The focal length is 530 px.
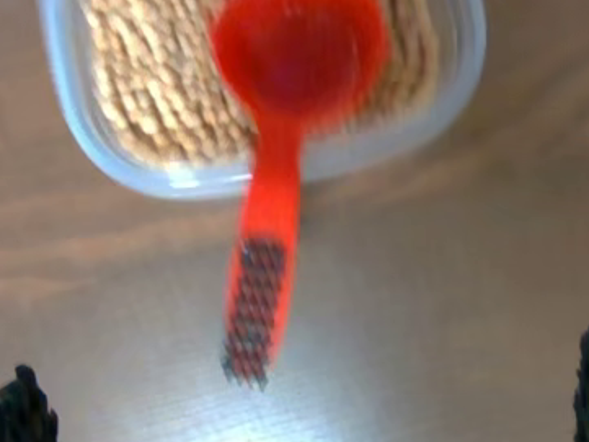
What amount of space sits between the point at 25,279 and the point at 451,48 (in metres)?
0.23

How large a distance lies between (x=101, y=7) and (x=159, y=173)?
7.2 cm

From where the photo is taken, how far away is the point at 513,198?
26.0 cm

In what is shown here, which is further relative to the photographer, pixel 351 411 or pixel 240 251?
pixel 351 411

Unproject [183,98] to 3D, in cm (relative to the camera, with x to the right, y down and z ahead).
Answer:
(-4.5, -5.0, 21.5)

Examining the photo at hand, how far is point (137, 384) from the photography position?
0.869ft

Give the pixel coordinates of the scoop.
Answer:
(286,105)

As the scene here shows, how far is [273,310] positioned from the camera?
183 millimetres

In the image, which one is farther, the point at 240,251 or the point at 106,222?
the point at 106,222

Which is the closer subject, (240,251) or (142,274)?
(240,251)

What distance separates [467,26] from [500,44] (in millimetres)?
83

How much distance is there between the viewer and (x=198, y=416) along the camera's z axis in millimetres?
263

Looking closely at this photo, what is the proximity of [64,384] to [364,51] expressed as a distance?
215mm

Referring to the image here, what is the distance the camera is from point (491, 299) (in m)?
0.26

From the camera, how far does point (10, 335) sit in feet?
0.88

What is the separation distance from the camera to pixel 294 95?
0.685 feet

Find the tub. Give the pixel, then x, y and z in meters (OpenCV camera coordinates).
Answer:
[464, 38], at (0.062, -0.067, 0.192)

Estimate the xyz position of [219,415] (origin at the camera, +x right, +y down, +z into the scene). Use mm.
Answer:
(-37, 96, 263)

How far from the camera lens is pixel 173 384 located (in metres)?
0.26
